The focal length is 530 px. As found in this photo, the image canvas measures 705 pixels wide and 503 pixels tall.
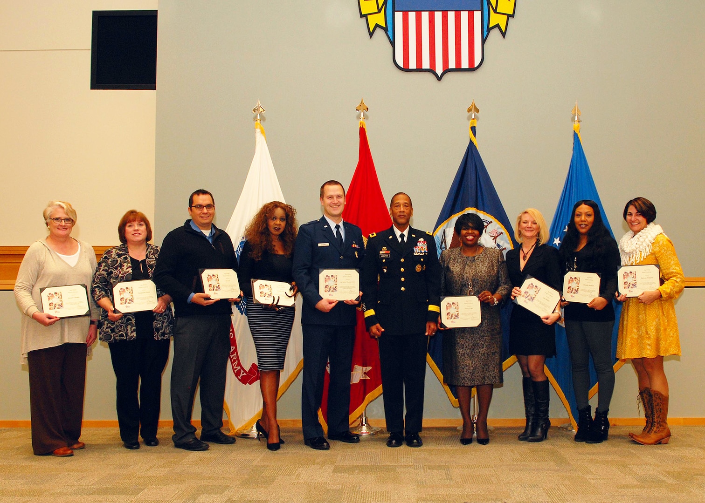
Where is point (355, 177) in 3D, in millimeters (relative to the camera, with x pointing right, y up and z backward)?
(25, 617, -4406)

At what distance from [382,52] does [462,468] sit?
351 cm

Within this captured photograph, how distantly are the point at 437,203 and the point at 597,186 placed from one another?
1.42 m

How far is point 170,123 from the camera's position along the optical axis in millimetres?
4684

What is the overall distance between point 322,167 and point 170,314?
1859mm

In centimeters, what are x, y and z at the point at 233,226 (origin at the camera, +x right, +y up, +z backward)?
(-97, 20, -430)

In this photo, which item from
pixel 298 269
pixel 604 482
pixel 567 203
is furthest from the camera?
pixel 567 203

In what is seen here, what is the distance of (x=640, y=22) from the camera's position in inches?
185

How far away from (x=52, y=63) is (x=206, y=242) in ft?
10.4

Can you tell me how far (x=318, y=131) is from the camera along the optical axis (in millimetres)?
4730

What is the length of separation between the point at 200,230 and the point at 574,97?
3419 millimetres

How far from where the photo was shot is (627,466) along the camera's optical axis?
10.2 feet

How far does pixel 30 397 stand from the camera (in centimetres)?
396

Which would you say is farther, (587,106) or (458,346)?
(587,106)

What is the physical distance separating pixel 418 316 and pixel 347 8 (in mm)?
2943

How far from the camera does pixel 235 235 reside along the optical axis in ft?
14.0

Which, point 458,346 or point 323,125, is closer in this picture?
point 458,346

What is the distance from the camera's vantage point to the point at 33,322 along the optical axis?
11.4ft

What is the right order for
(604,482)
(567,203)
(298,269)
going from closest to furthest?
(604,482) < (298,269) < (567,203)

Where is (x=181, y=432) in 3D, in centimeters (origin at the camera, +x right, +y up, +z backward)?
(-116, -123, -357)

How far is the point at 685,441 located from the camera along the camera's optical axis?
374 centimetres

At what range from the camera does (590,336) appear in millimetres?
3660

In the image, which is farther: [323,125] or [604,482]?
[323,125]
